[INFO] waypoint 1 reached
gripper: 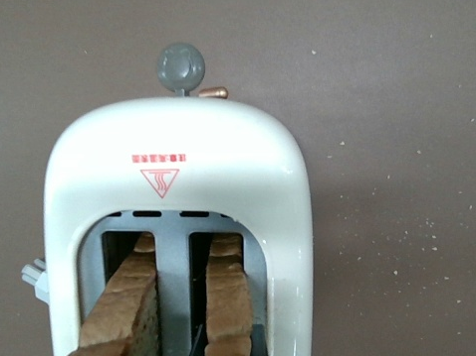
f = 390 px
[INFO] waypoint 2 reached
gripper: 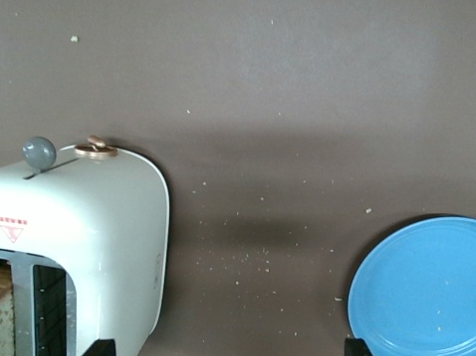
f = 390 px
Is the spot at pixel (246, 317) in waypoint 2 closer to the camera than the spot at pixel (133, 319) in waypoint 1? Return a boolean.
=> False
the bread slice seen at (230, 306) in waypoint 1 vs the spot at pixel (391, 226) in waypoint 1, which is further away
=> The spot at pixel (391, 226) in waypoint 1
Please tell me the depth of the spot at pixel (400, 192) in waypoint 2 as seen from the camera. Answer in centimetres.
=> 39.8 cm
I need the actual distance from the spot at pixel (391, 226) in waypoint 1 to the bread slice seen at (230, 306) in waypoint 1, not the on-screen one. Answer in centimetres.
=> 21.9 cm
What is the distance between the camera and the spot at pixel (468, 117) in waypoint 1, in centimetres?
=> 30.6 cm
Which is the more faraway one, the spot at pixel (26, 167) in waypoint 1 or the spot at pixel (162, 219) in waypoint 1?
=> The spot at pixel (26, 167) in waypoint 1
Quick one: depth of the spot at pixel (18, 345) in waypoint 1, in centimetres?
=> 37.1 cm
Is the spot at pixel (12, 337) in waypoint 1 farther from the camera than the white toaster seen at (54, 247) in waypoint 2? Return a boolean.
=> True
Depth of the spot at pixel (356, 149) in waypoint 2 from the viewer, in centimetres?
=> 39.4 cm
